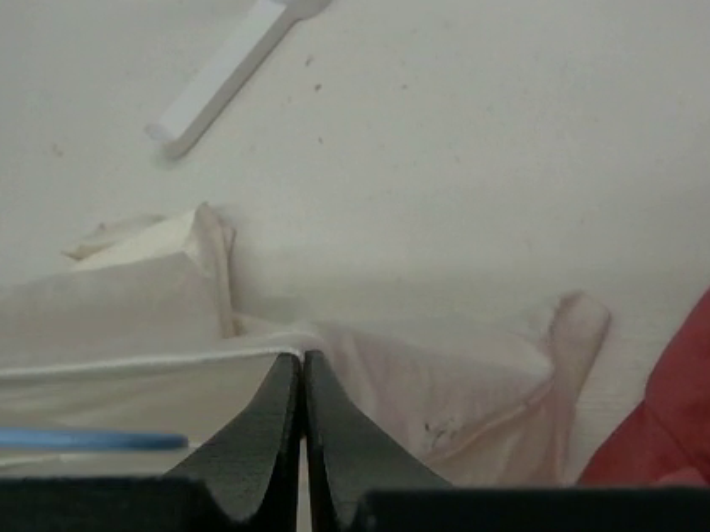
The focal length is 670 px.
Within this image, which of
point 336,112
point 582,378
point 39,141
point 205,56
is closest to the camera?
point 582,378

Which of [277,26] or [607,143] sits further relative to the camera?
[277,26]

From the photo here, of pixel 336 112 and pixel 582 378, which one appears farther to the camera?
pixel 336 112

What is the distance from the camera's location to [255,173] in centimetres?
51.9

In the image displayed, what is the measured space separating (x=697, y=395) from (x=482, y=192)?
0.178m

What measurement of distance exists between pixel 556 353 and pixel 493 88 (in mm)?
191

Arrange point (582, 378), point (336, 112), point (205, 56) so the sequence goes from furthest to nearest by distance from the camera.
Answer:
1. point (205, 56)
2. point (336, 112)
3. point (582, 378)

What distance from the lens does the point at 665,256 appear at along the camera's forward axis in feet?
1.312

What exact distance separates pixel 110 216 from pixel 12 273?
4.51 inches

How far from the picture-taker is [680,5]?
1.444ft

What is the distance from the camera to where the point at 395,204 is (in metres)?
0.470

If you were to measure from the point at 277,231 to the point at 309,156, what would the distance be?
0.204 ft

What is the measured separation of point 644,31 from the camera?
17.45 inches

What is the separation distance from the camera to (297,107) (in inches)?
20.60

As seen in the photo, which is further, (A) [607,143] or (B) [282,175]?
(B) [282,175]

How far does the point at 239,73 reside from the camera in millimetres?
536

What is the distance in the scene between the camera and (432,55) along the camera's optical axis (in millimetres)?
494

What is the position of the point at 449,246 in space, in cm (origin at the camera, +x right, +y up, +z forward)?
(6.2, 1.3, 44.7)

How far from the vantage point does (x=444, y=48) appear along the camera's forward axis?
49.2cm

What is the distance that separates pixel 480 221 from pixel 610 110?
107 millimetres

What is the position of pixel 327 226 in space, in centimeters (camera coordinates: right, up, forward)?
(-2.0, 2.9, 48.4)

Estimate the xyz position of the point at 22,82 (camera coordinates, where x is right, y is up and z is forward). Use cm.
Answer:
(-33.7, 18.7, 65.2)

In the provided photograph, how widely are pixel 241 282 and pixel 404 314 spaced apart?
129mm
